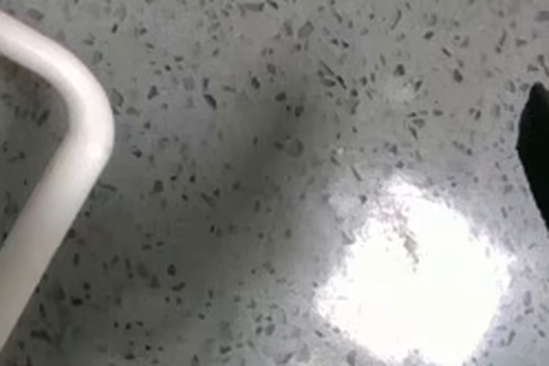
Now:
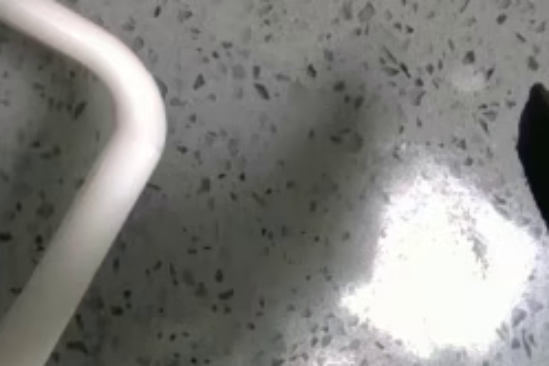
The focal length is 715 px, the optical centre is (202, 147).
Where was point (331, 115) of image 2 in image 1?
[274, 123]
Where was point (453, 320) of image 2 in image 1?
[386, 311]
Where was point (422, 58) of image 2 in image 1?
[356, 71]
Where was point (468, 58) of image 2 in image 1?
[398, 71]
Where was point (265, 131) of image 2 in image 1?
[213, 137]
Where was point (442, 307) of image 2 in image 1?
[376, 298]
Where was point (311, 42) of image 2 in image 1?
[255, 57]
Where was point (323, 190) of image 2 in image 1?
[266, 191]
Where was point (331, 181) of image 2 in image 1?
[274, 183]
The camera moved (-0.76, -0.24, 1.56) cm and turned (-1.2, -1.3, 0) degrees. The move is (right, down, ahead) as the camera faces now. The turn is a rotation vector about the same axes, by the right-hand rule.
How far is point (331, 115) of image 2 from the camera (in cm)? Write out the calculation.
In image 1: (274, 123)
Lens distortion: small
With the camera's turn undone = (274, 123) rotated by (1.2, 1.3, 0) degrees = (291, 108)
Disparity in x = 291 - 331 = -40 px
Pixels from centre = 291 - 202 = 89 px
Depth = (focal length * move right - pixels from centre * move ahead) / disparity = (715 * (-0.76) - 89 * 1.56) / (-40) = (-543.4 - 138.84) / (-40) = -682.24 / (-40) = 17.1 cm
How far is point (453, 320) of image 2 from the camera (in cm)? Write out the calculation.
In image 1: (386, 311)
Lens distortion: small
With the camera's turn undone = (386, 311) rotated by (1.2, 1.3, 0) degrees = (403, 296)
Disparity in x = 403 - 453 = -50 px
Pixels from centre = 403 - 202 = 201 px
Depth = (focal length * move right - pixels from centre * move ahead) / disparity = (715 * (-0.76) - 201 * 1.56) / (-50) = (-543.4 - 313.56) / (-50) = -856.96 / (-50) = 17.1 cm
